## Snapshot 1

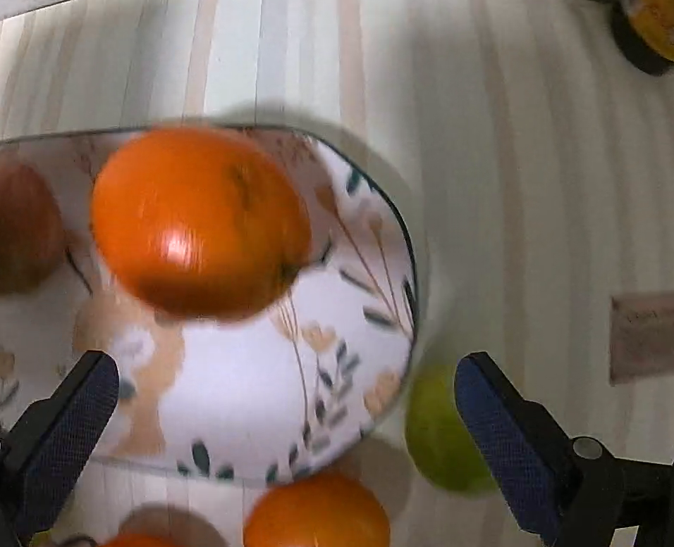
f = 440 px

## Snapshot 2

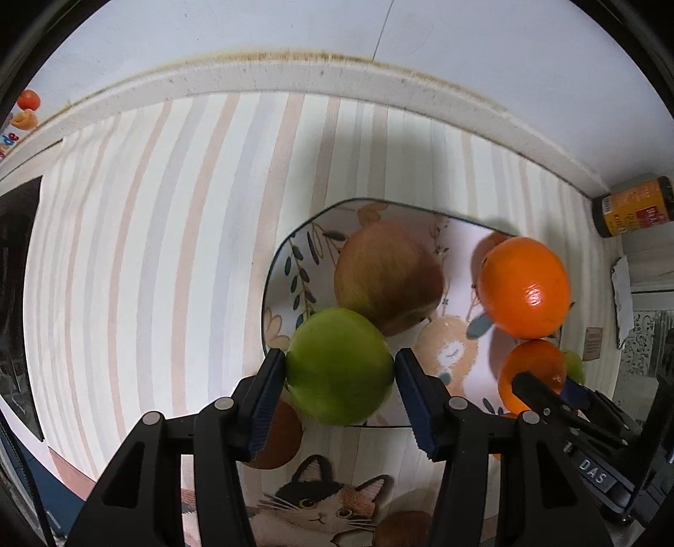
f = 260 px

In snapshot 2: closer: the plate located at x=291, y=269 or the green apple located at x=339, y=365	the green apple
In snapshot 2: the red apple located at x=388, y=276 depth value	12 centimetres
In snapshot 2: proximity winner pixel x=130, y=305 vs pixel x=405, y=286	pixel x=405, y=286
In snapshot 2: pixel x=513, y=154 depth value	22 centimetres
